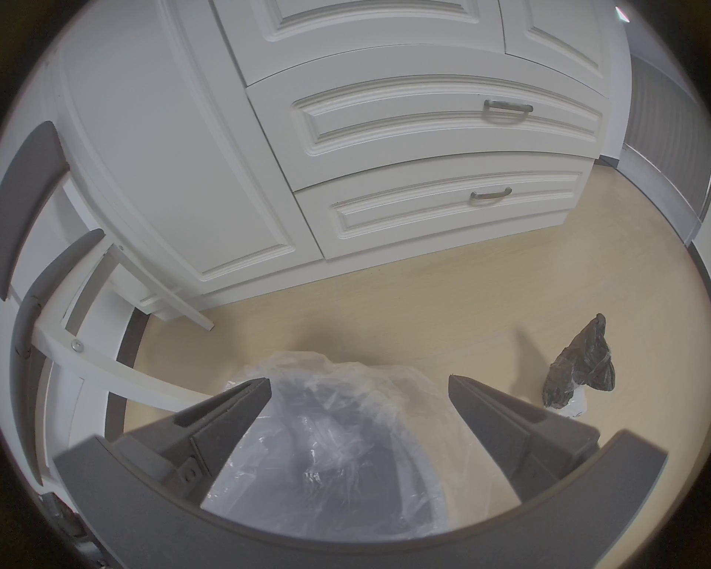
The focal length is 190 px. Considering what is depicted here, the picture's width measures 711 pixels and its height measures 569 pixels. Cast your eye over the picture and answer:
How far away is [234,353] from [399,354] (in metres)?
0.428

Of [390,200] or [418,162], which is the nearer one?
[418,162]

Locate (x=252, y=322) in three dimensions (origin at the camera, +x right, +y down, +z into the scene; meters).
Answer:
(-0.292, 0.105, 0.500)

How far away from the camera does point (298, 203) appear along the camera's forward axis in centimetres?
32.9

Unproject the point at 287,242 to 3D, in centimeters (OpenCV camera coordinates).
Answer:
(-14.8, -9.3, 39.7)

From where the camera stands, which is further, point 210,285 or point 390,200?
point 210,285

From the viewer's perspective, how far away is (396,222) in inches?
15.51

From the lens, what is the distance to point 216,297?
526 millimetres

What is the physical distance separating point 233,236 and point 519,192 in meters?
0.657

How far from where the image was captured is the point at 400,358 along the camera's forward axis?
1.203ft

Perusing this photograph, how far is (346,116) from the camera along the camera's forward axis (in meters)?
0.220

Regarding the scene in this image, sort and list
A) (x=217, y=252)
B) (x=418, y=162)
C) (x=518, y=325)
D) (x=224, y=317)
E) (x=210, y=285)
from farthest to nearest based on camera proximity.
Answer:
(x=224, y=317) > (x=210, y=285) > (x=217, y=252) > (x=518, y=325) > (x=418, y=162)

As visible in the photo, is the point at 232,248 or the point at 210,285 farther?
the point at 210,285

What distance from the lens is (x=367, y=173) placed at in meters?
0.299

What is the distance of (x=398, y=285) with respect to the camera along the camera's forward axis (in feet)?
1.521

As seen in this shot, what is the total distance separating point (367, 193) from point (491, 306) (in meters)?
0.355

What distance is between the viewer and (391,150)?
0.267m

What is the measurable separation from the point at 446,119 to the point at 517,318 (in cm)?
41.0

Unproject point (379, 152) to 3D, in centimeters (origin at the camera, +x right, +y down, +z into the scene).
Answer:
(3.8, -21.1, 26.8)

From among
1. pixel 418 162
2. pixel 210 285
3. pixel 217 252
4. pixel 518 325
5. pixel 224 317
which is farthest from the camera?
pixel 224 317

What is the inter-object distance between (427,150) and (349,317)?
0.372m

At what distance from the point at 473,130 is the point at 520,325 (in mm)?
390

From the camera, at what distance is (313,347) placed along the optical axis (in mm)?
419
